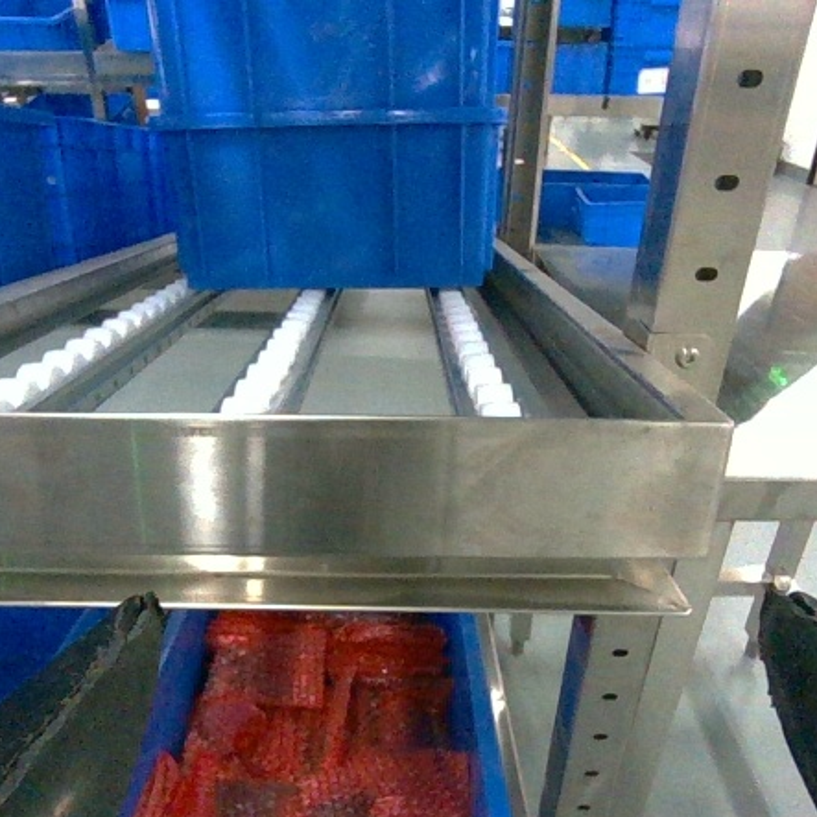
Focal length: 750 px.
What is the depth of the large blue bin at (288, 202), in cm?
75.2
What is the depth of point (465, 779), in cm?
71.7
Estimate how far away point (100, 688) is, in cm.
8.0
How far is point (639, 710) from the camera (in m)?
0.639
